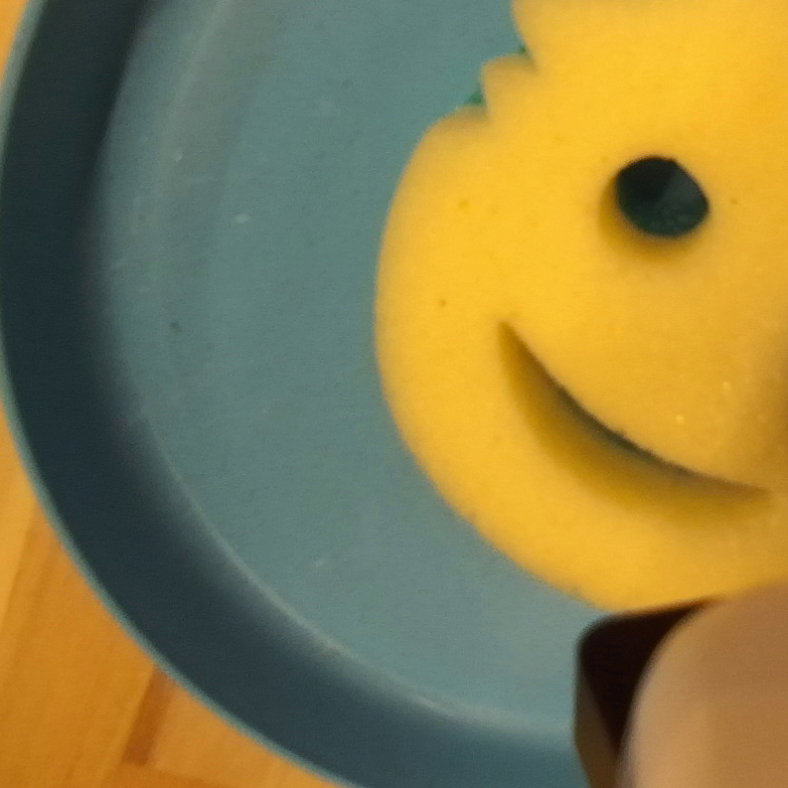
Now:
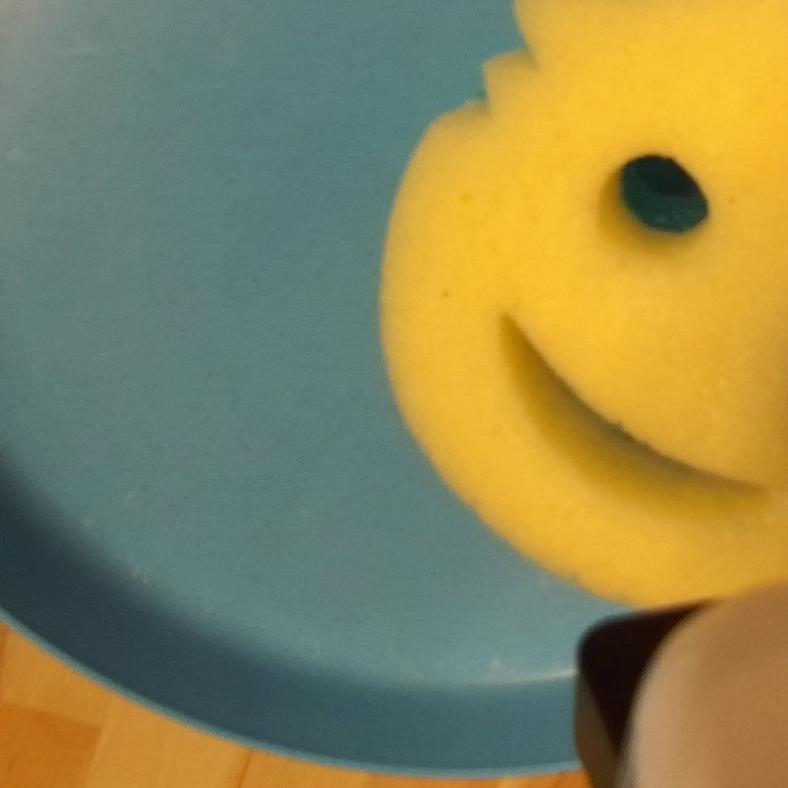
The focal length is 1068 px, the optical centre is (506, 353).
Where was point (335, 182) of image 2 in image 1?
hidden
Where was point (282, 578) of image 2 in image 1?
[466, 645]
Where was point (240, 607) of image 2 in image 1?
[419, 675]
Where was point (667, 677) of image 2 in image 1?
on the gripper
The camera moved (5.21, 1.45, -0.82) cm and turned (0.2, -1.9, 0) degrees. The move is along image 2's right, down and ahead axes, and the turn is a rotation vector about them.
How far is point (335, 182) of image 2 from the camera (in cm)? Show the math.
Match in image 1: hidden, so can't triangulate
Estimated depth ≈ 20.8 cm
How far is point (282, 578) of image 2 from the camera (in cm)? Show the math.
Match in image 1: (466, 645)
Lens distortion: small
Corrected for the turn = (466, 645) rotated by (-0.2, 1.9, 0) degrees = (501, 649)
Shift in x = 501 - 282 = 219 px
Pixels from centre = 501 - 506 = -5 px
Depth = (focal length × move right - pixels from centre × move ahead) / shift = (1068 × 5.21 - (-5) × (-0.82)) / 219 = (5564.28 - 4.1) / 219 = 5560.18 / 219 = 25.4 cm
